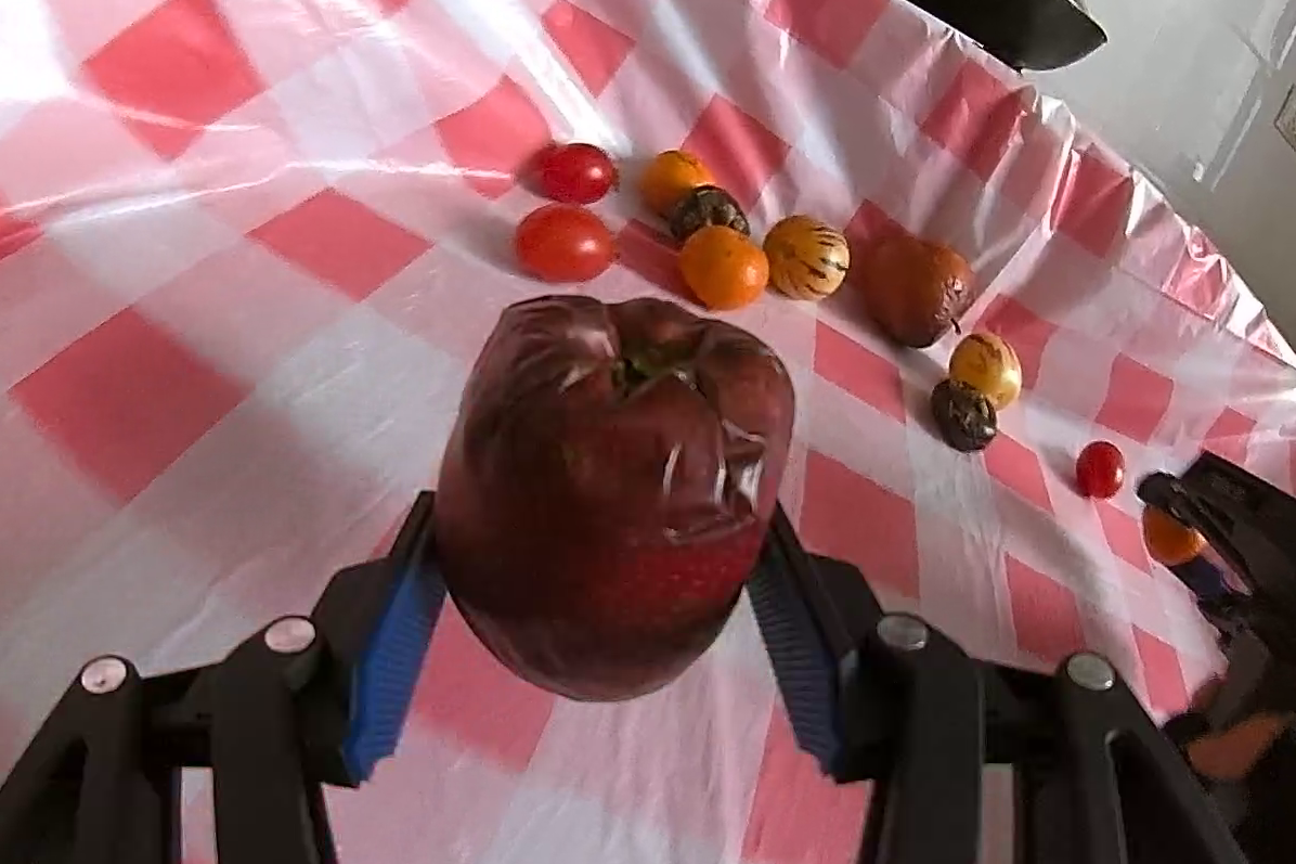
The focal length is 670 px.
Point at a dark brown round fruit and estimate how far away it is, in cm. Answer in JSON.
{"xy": [967, 416], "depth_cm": 30.1}
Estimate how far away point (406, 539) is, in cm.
10.1
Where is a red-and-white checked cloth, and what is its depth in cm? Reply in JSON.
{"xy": [135, 202], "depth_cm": 20.4}
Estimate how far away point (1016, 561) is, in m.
0.254
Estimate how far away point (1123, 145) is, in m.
0.801
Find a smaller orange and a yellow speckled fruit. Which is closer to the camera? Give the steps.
Smaller orange: at (725, 270), depth ≈ 29.5 cm
Yellow speckled fruit: at (810, 256), depth ≈ 33.3 cm
Compare the depths: 29.5 < 33.3
Answer: smaller orange
